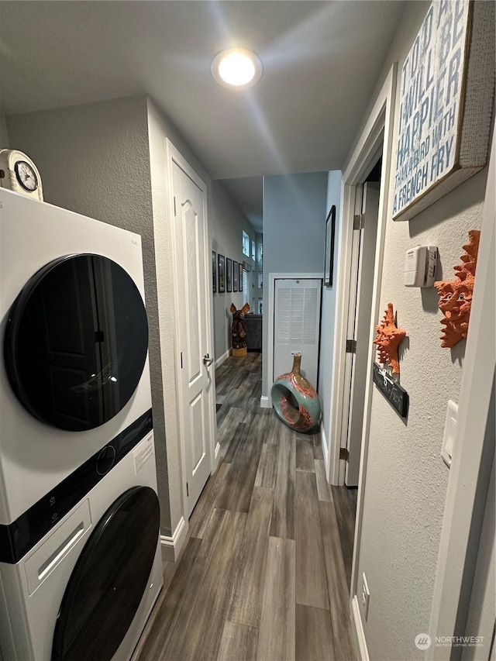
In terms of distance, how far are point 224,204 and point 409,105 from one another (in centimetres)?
484

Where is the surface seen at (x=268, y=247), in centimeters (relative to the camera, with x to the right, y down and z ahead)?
(23, -93, 293)

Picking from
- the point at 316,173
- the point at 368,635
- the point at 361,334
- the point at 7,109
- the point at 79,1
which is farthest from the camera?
the point at 316,173

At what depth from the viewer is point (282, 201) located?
2.85m

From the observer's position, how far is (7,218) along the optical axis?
56 cm

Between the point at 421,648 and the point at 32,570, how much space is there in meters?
0.93

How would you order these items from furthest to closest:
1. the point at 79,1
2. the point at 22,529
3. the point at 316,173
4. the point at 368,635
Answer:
the point at 316,173 > the point at 368,635 > the point at 79,1 > the point at 22,529

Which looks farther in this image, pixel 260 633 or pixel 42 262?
pixel 260 633

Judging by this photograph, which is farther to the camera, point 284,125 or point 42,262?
point 284,125

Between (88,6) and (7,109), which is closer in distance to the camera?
(88,6)

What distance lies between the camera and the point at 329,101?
1.15m

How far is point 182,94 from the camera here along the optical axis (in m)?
1.11

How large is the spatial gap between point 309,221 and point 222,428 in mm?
2408

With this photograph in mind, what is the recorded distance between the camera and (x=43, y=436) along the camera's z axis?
0.65 meters

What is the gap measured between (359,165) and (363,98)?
1.01ft

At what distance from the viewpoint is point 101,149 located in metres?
1.19

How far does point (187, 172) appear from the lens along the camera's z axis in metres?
1.50

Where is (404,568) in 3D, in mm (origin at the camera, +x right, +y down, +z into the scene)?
(431, 657, 724)

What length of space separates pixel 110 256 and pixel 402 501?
1172 millimetres

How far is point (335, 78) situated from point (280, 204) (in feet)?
6.11

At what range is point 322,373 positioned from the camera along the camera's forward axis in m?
2.77

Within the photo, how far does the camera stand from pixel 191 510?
1.69 m

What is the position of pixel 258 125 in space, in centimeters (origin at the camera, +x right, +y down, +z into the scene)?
(5, -102, 131)
